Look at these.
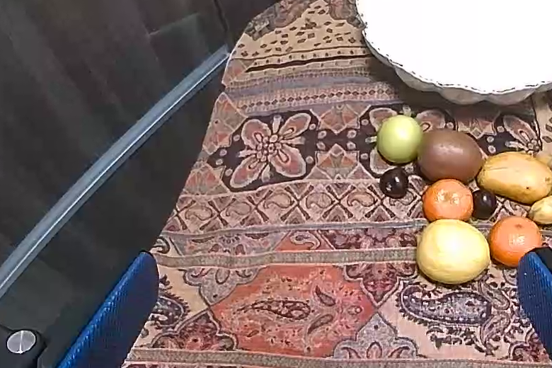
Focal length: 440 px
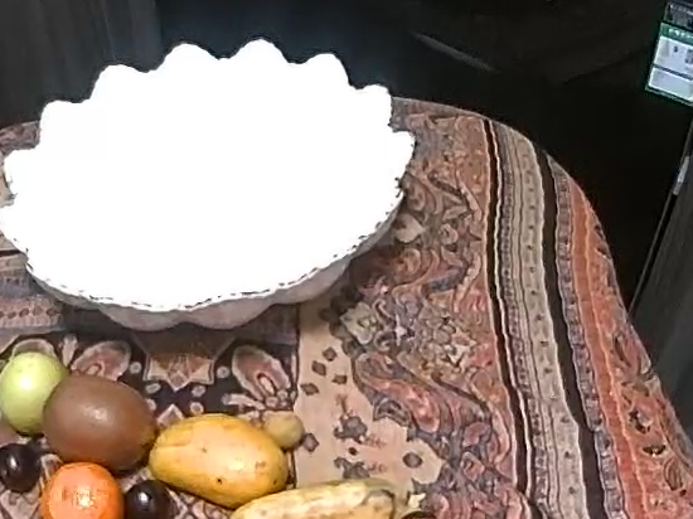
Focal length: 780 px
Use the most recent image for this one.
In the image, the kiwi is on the left.
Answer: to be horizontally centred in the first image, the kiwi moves left.
